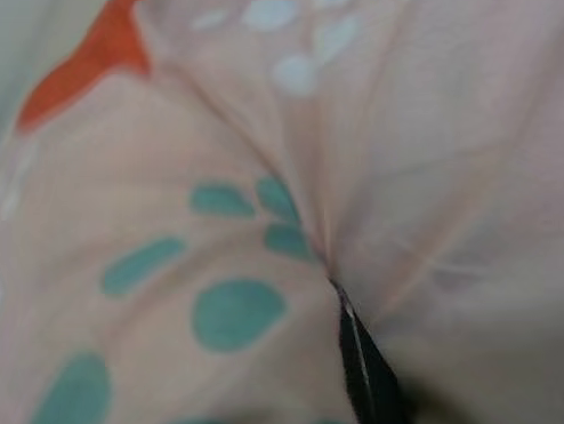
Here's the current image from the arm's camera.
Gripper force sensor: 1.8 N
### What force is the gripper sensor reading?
1.8 N

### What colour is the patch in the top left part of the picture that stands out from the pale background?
The patch is orange-red.

### The point at column 188, row 56: more than 8 centimeters from the lens or not? Return JSON.
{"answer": true}

### Estimate how far from the lens the point at column 171, row 281 is. Use cm. Return JSON.
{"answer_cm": 7.4}

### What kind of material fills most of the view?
Pale pinkish patterned fabric

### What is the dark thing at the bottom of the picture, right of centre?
It looks like a narrow black pointed tip, probably part of the gripper, touching the material.

